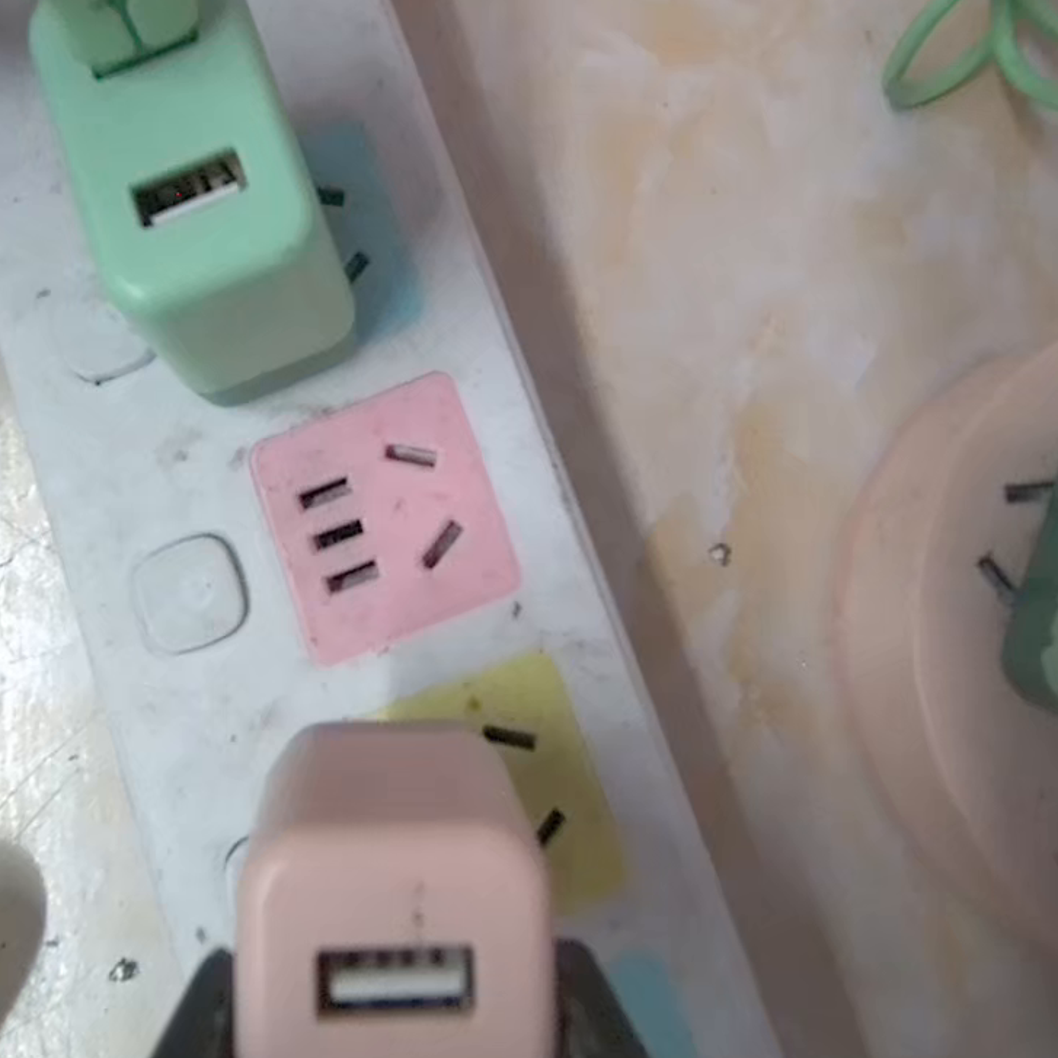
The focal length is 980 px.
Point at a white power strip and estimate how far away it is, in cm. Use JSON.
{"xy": [149, 469], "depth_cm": 15.1}
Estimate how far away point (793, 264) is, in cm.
18.3
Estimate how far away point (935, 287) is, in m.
0.181
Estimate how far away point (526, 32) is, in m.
0.191
